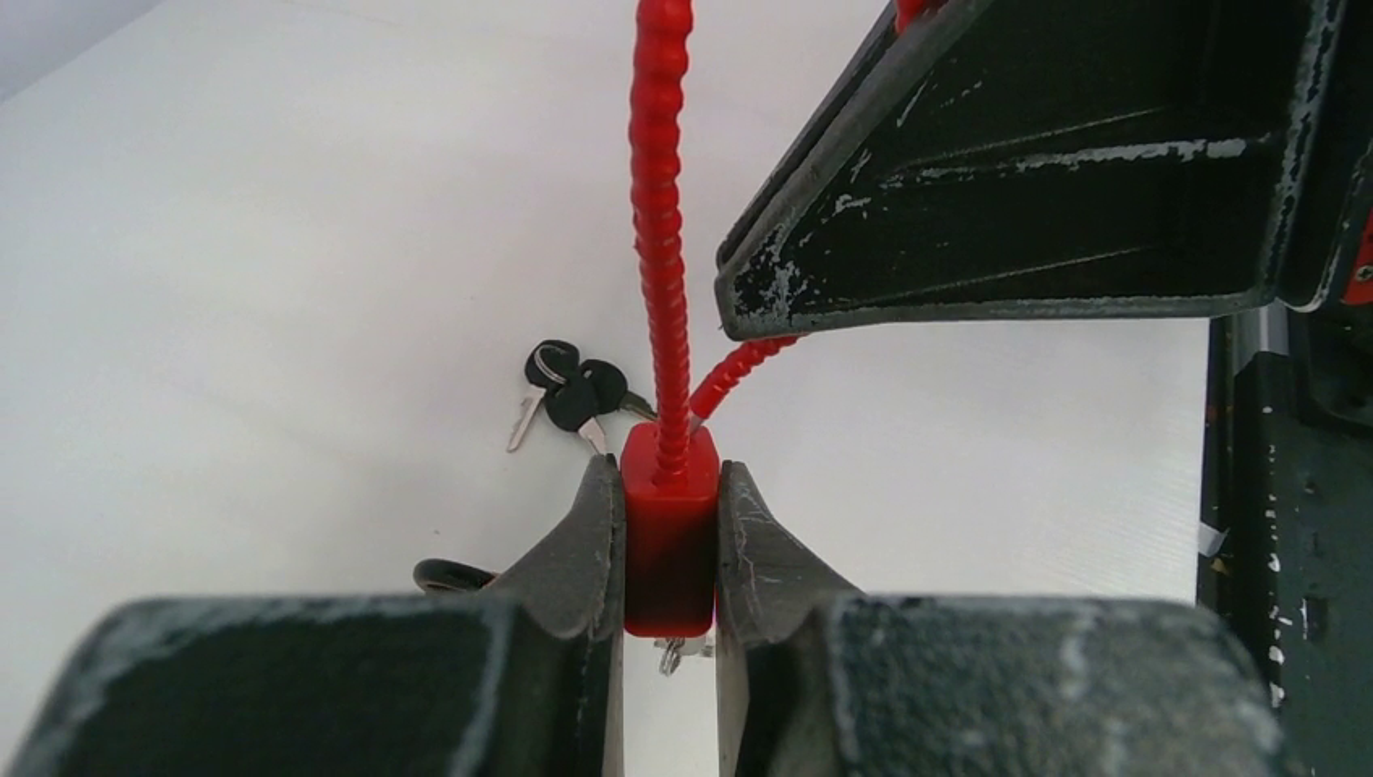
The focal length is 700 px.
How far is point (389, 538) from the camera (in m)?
0.265
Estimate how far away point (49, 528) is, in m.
0.275
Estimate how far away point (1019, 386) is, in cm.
28.9
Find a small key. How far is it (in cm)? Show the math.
Location: (569, 405)
Edge pixels: (560, 388), (607, 444)
Size in the image = sqrt((607 - 560)**2 + (444 - 388)**2) = 73 px
True size ~ 3.1 cm
Distance from the camera = focal length * true size / size in the image = 700 * 3.1 / 73 = 29.7 cm
